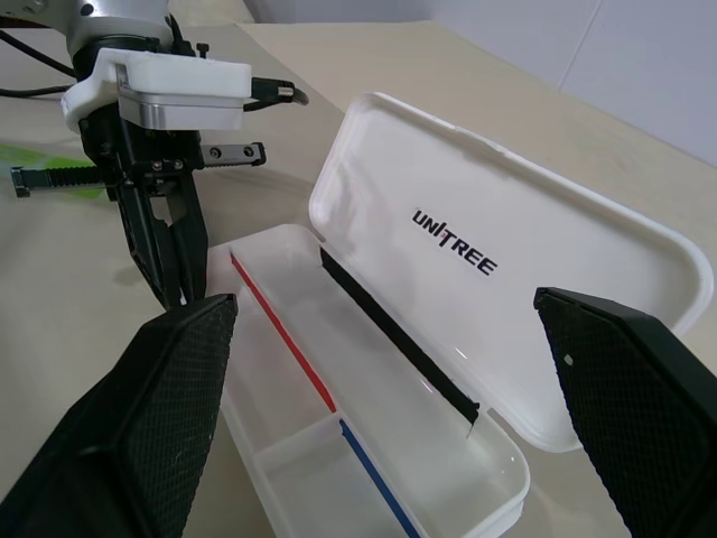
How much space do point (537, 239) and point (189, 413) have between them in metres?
0.173

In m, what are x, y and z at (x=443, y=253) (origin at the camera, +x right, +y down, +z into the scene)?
(0.049, -0.008, 0.239)

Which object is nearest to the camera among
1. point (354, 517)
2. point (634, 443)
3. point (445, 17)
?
point (634, 443)

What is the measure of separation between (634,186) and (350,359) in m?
0.404

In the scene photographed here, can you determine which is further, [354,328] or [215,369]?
[354,328]

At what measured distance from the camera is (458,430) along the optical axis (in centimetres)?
22.1

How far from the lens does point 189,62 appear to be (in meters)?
0.156

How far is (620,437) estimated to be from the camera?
0.232 ft

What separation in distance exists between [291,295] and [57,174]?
0.144 metres

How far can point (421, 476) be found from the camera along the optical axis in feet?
0.667

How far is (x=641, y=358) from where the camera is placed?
0.217ft

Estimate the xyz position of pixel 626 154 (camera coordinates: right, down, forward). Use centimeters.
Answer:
(32.9, -13.8, 52.6)

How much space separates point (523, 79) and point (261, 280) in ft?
1.874

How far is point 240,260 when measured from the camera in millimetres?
279

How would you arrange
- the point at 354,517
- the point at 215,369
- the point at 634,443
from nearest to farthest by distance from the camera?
the point at 634,443 → the point at 215,369 → the point at 354,517

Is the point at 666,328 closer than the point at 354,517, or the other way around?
the point at 666,328

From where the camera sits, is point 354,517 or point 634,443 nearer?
point 634,443

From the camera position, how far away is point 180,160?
0.209 meters

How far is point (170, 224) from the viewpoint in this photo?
0.749 ft

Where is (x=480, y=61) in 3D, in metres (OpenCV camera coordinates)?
(0.196, -0.321, 0.677)

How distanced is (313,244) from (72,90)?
0.158 m

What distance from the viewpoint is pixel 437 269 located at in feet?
0.796
